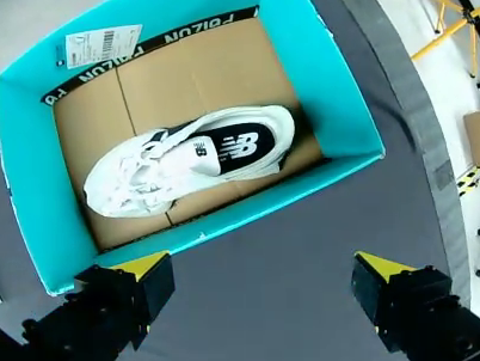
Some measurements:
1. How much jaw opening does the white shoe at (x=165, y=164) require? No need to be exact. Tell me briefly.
Best guess: 73 mm.
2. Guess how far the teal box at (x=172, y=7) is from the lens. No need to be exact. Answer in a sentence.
It's 269 mm away.
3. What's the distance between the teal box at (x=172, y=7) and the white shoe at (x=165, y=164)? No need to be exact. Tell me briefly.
Estimated: 208 mm.
